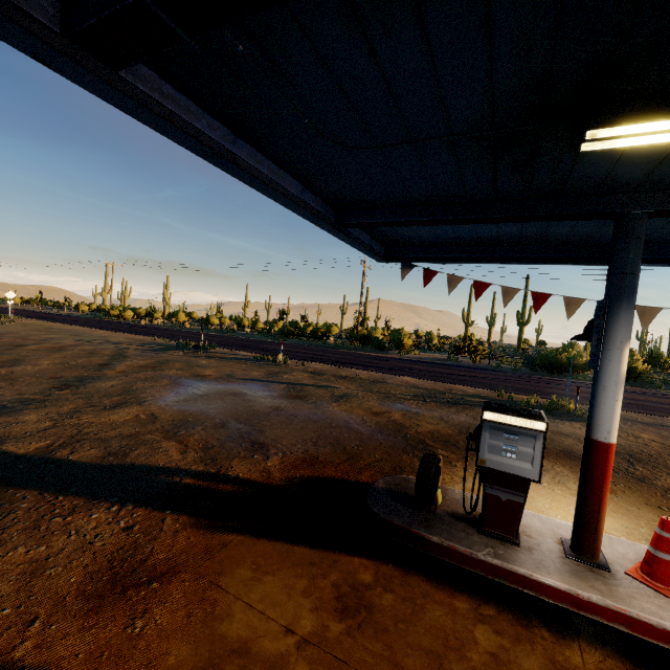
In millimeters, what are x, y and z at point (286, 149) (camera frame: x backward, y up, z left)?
(-3408, 1890, 495)

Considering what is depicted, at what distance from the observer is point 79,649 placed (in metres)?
2.50

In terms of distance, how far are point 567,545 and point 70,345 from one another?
2190 centimetres

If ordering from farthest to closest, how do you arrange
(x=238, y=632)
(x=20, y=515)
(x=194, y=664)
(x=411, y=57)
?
(x=20, y=515)
(x=238, y=632)
(x=194, y=664)
(x=411, y=57)

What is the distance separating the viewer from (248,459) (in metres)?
5.98

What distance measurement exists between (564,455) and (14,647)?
8.94m

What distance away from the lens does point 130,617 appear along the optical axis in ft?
9.37

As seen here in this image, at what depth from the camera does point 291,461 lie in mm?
6113

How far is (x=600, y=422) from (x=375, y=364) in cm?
1522

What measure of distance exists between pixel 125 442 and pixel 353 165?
6136 millimetres

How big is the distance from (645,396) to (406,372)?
11.1 m

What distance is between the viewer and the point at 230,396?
10.1m

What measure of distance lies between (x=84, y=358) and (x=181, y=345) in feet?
21.4

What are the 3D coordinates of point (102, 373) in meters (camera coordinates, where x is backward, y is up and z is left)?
(-11.89, -1.36, 8.27)

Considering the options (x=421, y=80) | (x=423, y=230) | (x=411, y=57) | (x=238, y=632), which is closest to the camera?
(x=411, y=57)

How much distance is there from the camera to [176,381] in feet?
37.7

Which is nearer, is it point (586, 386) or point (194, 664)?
point (194, 664)

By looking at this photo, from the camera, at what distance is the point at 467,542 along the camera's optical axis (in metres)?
3.90

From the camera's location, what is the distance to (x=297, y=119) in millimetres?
2877

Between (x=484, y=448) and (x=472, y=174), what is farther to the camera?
(x=484, y=448)

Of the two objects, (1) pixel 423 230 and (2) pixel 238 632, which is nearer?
(2) pixel 238 632

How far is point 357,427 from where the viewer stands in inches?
324

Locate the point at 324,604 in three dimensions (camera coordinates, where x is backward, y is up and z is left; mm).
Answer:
(-3102, -2496, 102)
